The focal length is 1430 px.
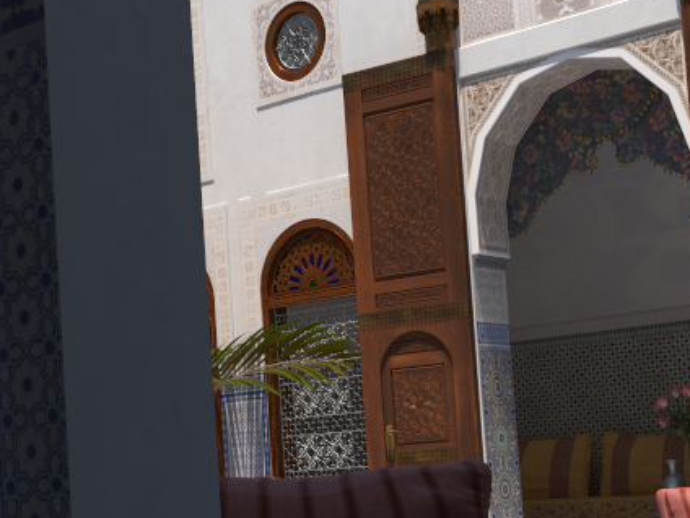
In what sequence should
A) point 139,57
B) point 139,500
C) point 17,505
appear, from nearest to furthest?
point 139,500 → point 139,57 → point 17,505

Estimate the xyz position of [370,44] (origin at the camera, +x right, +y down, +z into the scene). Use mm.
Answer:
(114, -1002, 6875)

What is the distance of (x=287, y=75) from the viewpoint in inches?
283

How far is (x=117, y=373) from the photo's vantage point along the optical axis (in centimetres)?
99

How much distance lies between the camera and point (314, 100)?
706 cm

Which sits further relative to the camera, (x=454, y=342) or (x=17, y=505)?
(x=454, y=342)

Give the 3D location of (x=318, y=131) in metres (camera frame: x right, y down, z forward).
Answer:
(-0.13, -0.62, 7.03)

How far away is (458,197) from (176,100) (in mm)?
5369

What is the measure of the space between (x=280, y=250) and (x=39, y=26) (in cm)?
592

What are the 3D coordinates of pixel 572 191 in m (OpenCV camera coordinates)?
(1.36, -0.40, 8.77)

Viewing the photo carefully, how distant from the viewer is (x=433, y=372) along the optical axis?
21.1 ft

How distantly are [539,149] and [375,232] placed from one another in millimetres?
829

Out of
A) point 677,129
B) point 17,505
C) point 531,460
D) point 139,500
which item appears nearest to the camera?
point 139,500

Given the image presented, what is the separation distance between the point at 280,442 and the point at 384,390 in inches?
31.0

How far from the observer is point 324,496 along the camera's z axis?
2.06 metres

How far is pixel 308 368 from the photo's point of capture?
5843 millimetres

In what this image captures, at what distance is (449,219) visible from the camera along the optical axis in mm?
6430

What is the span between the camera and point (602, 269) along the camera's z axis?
28.2ft

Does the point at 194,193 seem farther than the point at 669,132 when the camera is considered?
No

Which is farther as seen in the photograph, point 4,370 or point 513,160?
point 513,160

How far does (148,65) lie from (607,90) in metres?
5.51

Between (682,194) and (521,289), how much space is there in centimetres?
116

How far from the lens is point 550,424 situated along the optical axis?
872 centimetres
